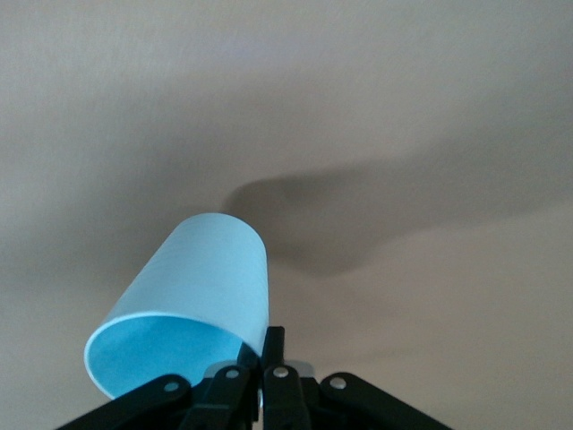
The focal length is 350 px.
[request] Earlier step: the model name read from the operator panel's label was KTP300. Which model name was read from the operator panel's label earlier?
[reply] It was KTP300
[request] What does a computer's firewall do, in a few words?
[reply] Filters network traffic
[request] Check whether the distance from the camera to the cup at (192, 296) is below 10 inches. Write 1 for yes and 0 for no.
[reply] 1
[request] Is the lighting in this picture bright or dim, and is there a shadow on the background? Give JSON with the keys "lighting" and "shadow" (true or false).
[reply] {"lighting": "dim", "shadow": true}
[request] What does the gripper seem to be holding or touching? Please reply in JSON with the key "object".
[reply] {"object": "cup"}
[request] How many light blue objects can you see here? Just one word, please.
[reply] One
